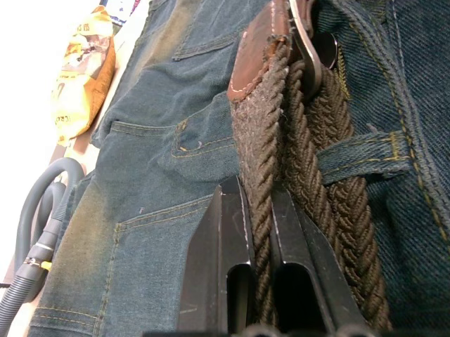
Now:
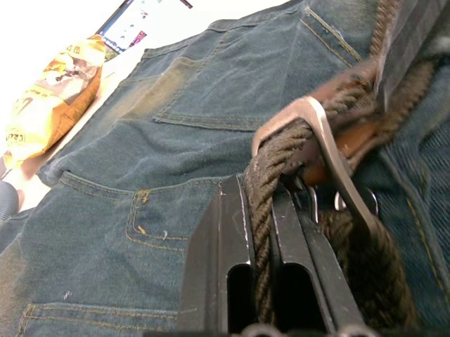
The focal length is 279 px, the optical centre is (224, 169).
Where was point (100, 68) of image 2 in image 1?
[111, 38]
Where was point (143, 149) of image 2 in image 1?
[172, 87]
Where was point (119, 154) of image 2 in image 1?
[153, 96]
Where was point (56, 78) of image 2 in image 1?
[77, 59]
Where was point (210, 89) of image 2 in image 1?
[216, 11]
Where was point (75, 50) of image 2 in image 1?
[85, 27]
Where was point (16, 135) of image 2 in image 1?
[62, 117]
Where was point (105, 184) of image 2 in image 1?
[149, 121]
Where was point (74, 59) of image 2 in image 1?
[86, 37]
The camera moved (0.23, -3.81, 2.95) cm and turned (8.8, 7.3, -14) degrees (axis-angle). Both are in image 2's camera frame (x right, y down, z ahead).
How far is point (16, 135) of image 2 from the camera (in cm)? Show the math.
Match in image 1: (62, 117)
Lens distortion: small
With the camera's turn undone = (62, 117) rotated by (-8.8, -7.3, 14) degrees = (30, 114)
Disparity in y = 114 - 135 = -21 px
Pixels from centre = 114 - 169 = -55 px
Depth = (focal length × move down - pixels from centre × move ahead) / disparity = (279 × (-3.81) - (-55) × 2.95) / (-21) = (-1062.99 - (-162.25)) / (-21) = -900.74 / (-21) = 42.9 cm
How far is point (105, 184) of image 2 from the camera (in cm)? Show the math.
Match in image 1: (149, 121)
Lens distortion: small
With the camera's turn undone = (149, 121) rotated by (-8.8, -7.3, 14) degrees = (121, 142)
Disparity in y = 142 - 184 = -42 px
Pixels from centre = 142 - 169 = -27 px
Depth = (focal length × move down - pixels from centre × move ahead) / disparity = (279 × (-3.81) - (-27) × 2.95) / (-42) = (-1062.99 - (-79.65)) / (-42) = -983.34 / (-42) = 23.4 cm
